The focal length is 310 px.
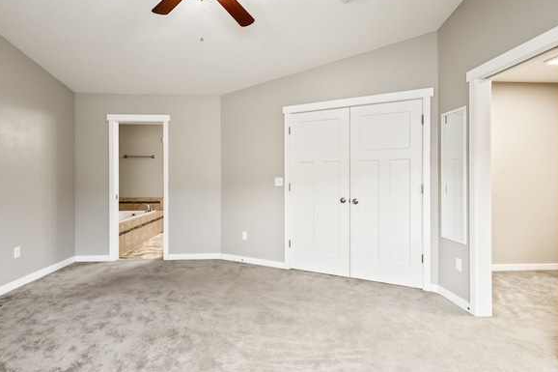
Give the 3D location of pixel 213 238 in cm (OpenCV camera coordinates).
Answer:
(-96, 76, 455)

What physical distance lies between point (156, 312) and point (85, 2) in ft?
8.69

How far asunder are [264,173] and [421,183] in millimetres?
1936

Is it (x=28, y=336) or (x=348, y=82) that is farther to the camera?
(x=348, y=82)

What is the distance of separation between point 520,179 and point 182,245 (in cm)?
462

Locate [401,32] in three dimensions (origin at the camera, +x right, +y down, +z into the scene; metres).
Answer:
(1.23, -1.55, 3.12)

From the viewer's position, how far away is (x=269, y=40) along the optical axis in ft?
10.3

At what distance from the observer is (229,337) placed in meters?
2.24

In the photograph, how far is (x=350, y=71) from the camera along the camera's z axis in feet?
11.8

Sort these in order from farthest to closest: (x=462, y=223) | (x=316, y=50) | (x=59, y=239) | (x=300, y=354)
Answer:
(x=59, y=239) → (x=316, y=50) → (x=462, y=223) → (x=300, y=354)

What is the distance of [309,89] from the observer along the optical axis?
3857mm

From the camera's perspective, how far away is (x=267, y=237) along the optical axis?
418cm

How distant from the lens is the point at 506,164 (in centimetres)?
405

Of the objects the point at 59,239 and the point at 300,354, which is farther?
the point at 59,239

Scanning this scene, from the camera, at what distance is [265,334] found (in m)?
2.28

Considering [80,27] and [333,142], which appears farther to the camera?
[333,142]

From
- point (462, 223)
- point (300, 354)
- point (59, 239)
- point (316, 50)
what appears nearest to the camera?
point (300, 354)

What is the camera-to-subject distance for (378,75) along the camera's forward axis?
3.43 metres

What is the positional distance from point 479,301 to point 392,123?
72.5 inches

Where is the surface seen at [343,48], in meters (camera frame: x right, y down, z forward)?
(0.70, -1.51, 3.39)

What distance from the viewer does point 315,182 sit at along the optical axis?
3837 millimetres

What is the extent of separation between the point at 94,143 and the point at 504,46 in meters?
4.81

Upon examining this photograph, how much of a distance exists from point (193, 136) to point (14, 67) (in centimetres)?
209
